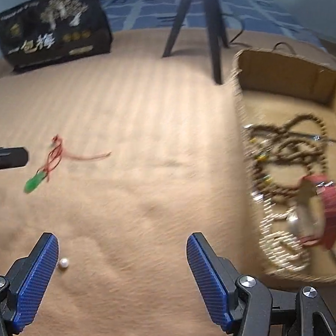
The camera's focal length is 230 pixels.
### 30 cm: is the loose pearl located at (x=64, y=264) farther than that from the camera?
Nope

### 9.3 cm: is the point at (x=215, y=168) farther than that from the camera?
Yep

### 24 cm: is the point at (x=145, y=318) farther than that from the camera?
Nope

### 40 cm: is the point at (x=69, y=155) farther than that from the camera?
Nope

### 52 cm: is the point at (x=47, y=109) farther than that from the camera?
Nope

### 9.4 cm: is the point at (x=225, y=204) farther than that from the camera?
Yep

